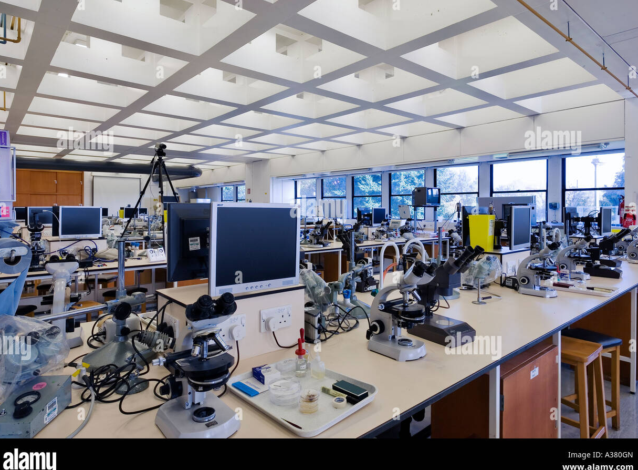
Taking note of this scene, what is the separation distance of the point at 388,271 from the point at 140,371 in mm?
2686

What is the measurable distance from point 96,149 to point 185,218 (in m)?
8.30

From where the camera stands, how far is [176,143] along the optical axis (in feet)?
27.0

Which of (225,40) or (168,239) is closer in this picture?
(168,239)

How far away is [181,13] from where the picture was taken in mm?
4772

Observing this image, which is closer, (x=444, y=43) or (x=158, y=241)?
(x=444, y=43)

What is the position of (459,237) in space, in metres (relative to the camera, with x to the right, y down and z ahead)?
(1.97, 0.04, 5.06)

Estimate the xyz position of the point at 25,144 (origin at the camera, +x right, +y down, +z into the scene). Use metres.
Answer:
(-6.29, -1.93, 7.70)

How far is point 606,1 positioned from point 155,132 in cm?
717

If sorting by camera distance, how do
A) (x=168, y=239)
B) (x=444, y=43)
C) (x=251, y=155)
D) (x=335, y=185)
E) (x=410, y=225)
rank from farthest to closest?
(x=335, y=185), (x=251, y=155), (x=410, y=225), (x=444, y=43), (x=168, y=239)

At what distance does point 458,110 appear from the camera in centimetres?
534

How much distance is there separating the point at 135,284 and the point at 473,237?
4480mm

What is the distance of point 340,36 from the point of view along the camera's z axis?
3.08 meters

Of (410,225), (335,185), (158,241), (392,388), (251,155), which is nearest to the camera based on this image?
(392,388)

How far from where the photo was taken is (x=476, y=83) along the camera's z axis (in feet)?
14.6

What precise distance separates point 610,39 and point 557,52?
0.43m

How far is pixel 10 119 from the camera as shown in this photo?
220 inches

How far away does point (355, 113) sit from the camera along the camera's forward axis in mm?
6413

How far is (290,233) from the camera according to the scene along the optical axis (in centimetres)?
157

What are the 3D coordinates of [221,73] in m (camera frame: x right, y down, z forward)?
(-1.35, -2.24, 5.00)

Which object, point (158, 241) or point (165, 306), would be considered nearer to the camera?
point (165, 306)

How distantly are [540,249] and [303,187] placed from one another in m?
10.5

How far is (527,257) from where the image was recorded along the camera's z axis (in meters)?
2.60
